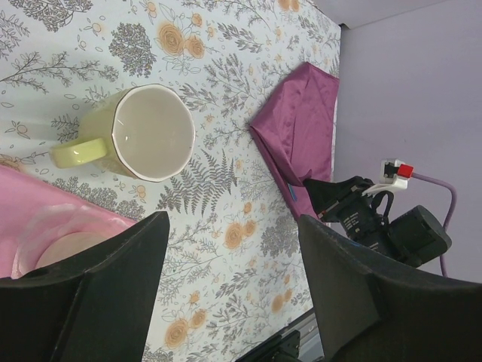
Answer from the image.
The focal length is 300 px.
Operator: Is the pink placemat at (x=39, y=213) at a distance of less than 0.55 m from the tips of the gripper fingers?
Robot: Yes
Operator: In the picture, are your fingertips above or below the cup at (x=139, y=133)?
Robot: Below
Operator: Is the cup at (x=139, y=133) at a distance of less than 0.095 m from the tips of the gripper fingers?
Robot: No
